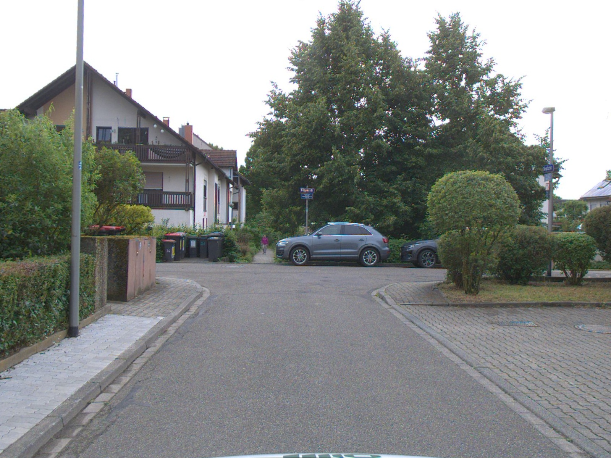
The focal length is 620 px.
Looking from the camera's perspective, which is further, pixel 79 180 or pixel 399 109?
pixel 399 109

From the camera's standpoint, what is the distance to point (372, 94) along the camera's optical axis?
25.7m

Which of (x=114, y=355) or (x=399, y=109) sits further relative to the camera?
(x=399, y=109)

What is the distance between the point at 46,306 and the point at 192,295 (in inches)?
220

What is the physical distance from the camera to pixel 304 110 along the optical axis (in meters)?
26.8

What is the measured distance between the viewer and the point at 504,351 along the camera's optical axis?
7875mm

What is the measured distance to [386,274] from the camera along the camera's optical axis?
19181 mm

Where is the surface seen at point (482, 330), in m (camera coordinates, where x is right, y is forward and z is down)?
(2.73, 9.54, 1.49)

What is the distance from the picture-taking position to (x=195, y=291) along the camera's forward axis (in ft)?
43.6

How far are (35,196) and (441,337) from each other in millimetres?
5792

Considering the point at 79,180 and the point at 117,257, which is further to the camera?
the point at 117,257

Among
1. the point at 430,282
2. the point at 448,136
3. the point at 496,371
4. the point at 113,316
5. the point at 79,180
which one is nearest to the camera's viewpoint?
the point at 496,371

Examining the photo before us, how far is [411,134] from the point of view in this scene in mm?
27247

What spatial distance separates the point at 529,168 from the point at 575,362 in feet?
71.1

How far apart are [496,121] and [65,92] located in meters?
27.8

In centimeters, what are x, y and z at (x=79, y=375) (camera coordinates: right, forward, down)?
(-222, 604, 137)

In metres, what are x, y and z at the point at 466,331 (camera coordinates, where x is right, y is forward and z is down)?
(2.41, 9.28, 1.47)

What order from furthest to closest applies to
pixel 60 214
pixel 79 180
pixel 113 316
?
pixel 113 316, pixel 60 214, pixel 79 180

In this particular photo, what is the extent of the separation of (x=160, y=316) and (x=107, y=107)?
3307 cm

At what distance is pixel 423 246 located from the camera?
22.7m

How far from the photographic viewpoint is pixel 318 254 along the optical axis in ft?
74.8

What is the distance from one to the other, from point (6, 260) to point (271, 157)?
21.7 m

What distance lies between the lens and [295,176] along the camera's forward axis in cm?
2698
